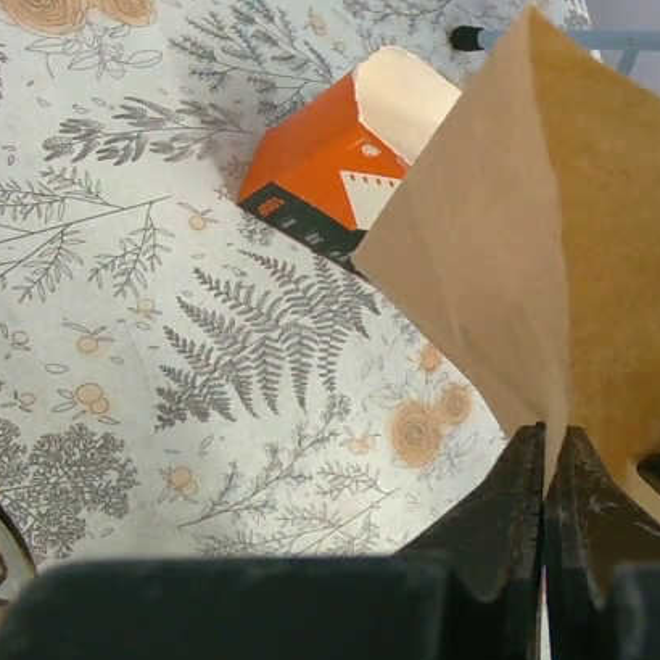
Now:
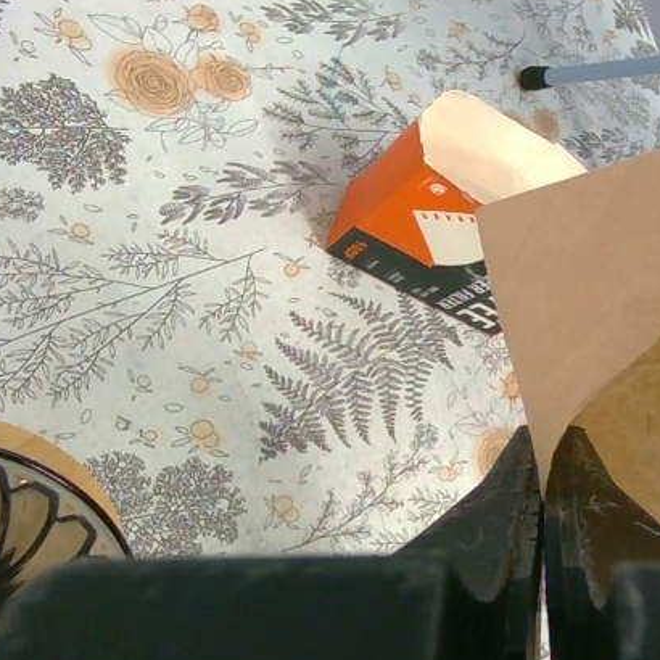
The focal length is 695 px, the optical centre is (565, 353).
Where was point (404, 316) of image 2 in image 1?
[320, 280]
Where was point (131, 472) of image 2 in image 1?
[2, 439]
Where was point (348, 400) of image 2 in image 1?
[256, 366]
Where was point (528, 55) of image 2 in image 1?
[461, 13]
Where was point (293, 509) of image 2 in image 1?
[192, 482]
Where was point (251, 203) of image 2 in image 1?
[153, 145]
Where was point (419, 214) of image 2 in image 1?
[346, 176]
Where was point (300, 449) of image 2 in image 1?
[201, 418]
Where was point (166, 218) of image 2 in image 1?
[51, 153]
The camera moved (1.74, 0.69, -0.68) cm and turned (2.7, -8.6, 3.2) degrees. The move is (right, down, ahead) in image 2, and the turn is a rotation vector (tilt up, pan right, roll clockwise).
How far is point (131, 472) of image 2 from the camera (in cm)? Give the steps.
In image 1: (2, 439)
Lens distortion: too large to triangulate
Depth by eye ≈ 34.3 cm
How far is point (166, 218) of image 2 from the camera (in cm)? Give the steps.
In image 1: (51, 153)
Lens distortion: too large to triangulate
Depth by eye ≈ 38.0 cm
